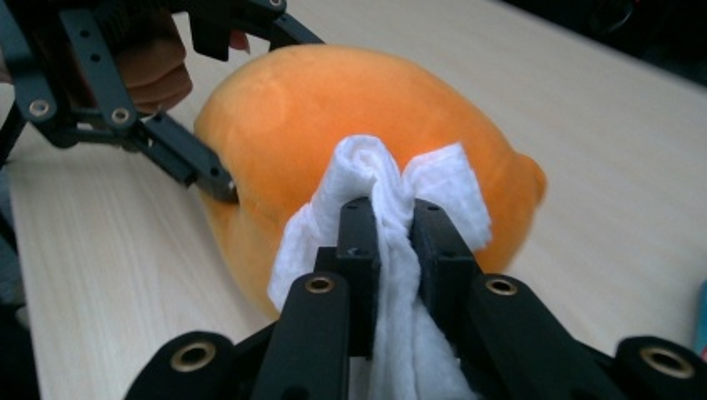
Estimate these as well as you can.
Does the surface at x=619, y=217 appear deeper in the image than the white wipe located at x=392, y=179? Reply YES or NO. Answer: YES
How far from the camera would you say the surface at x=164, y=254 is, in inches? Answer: 9 inches
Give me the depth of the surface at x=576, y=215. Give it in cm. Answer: 26 centimetres
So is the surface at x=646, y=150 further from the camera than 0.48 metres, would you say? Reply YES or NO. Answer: NO
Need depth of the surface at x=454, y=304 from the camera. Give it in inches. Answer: 3 inches
